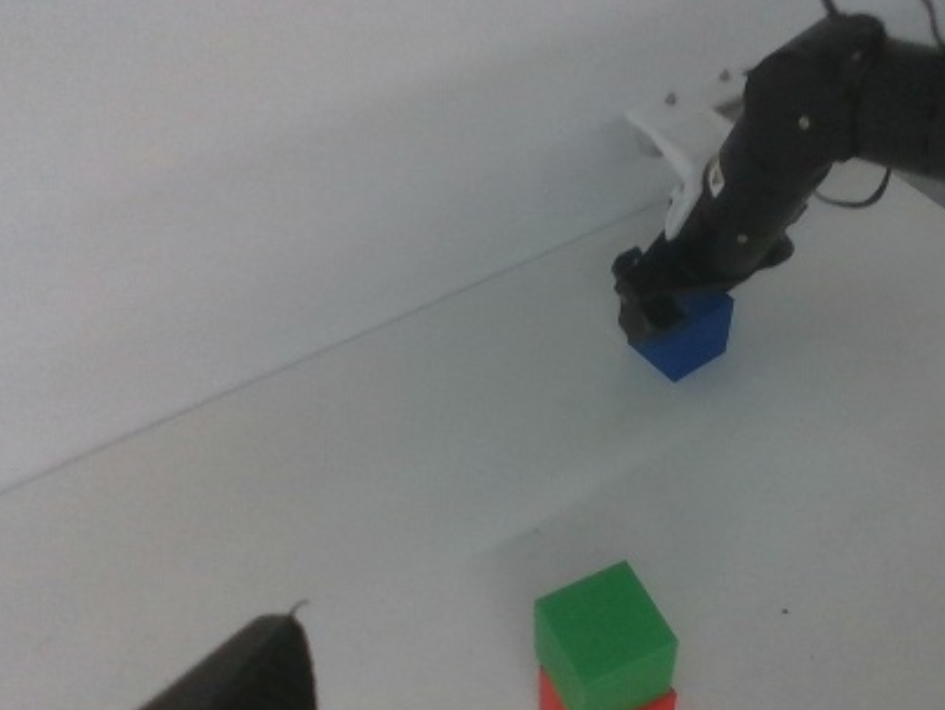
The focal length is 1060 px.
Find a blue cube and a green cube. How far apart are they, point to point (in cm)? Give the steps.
Blue cube: pixel (685, 349), depth ≈ 72.6 cm
Green cube: pixel (607, 642), depth ≈ 48.5 cm
Difference across the image ≈ 15.7 cm
Depth difference = 72.6 − 48.5 = 24.1 cm
Straight-line distance = √(difference across the image² + depth difference²) = √(15.7² + 24.1²) = 28.8 cm
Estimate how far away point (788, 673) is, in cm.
59.5
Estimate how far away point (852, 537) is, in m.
0.657
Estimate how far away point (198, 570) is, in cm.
63.6
